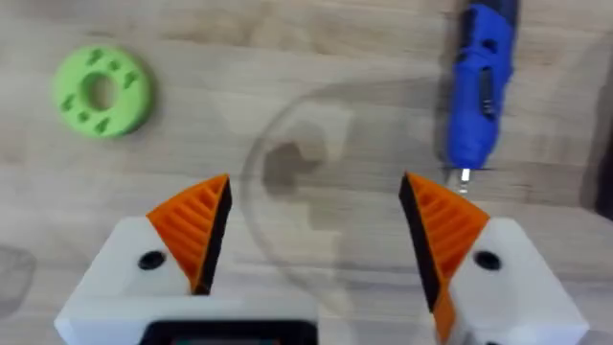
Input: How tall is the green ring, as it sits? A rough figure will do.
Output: 2 centimeters.
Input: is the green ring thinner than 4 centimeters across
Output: No.
